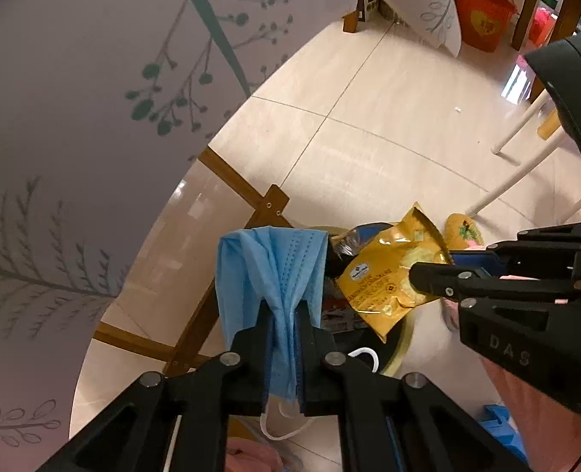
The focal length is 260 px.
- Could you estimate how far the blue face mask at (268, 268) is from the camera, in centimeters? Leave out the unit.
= 11.7
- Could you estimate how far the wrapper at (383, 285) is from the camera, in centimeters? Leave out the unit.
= 15.1
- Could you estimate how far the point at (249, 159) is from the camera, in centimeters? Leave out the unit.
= 74.9
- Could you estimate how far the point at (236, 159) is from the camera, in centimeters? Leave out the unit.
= 75.6
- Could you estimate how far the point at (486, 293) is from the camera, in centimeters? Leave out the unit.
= 7.9
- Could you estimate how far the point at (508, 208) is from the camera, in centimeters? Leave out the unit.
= 59.1
